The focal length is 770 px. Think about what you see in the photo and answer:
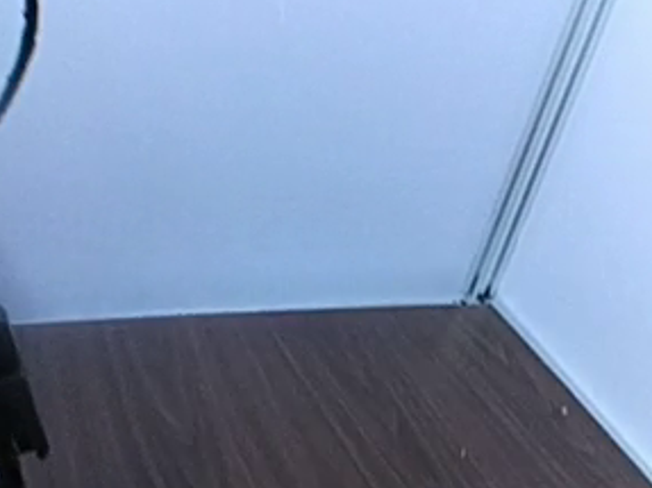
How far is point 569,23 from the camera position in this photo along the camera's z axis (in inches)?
34.30

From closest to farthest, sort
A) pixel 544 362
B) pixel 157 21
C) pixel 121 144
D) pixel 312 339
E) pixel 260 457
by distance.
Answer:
pixel 260 457, pixel 157 21, pixel 121 144, pixel 312 339, pixel 544 362

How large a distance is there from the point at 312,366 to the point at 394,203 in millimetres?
256

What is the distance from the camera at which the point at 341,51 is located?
2.554 feet

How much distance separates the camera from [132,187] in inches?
29.97

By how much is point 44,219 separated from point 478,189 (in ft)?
1.703

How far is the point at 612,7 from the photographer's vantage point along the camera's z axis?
84.5 cm

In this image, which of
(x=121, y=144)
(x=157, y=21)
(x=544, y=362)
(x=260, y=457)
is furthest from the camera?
(x=544, y=362)

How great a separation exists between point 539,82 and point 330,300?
36.8 centimetres

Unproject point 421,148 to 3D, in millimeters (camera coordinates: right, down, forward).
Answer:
(108, -111, 886)

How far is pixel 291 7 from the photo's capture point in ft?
2.396

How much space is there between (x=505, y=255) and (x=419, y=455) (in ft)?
1.333

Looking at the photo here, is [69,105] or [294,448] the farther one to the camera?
[69,105]

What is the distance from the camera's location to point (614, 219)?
2.728 ft

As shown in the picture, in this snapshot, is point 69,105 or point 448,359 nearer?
point 69,105

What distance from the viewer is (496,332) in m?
0.885

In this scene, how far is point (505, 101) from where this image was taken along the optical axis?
898mm

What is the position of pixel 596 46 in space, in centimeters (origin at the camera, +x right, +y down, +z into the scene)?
(31.5, -24.5, 87.0)

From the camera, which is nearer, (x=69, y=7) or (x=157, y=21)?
(x=69, y=7)

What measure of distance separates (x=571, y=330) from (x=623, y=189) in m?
0.181

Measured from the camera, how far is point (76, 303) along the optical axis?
0.799 meters

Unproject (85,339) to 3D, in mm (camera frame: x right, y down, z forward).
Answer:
(-227, 83, 699)

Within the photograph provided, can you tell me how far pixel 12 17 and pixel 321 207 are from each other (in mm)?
404
